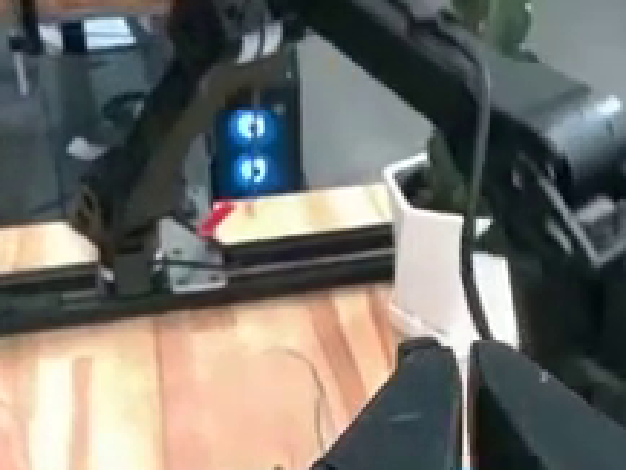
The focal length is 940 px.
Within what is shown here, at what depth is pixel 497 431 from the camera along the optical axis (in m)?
0.087

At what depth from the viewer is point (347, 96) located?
3291 millimetres

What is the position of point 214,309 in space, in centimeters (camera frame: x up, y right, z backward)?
(-6.9, -8.9, -88.4)

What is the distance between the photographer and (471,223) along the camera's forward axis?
46.2 cm

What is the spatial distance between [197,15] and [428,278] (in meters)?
0.314

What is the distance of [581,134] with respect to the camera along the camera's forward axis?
425 millimetres

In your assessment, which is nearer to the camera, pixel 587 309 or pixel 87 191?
pixel 587 309

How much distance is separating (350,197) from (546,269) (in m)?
0.610

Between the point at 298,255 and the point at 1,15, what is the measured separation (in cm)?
103.2

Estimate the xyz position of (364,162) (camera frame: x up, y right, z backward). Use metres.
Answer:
(0.220, 0.163, -2.866)

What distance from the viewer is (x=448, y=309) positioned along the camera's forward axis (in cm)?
79.2

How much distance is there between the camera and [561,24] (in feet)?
12.759

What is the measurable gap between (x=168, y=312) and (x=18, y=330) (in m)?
0.131

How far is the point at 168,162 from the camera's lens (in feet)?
2.498

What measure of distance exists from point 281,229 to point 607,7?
3.503 m

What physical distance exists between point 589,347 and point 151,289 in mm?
519

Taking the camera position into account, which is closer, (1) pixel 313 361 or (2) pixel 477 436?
(2) pixel 477 436

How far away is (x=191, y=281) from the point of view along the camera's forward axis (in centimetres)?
88.0

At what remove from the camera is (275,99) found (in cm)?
221.8

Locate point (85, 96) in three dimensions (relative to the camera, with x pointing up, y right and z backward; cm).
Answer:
(39.5, -64.2, -273.7)

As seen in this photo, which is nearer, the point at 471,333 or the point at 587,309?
the point at 587,309

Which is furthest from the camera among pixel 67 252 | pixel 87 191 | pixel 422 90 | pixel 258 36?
pixel 67 252

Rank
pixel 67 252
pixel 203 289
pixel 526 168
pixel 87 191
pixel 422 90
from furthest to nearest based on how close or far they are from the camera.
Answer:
pixel 67 252, pixel 203 289, pixel 87 191, pixel 422 90, pixel 526 168
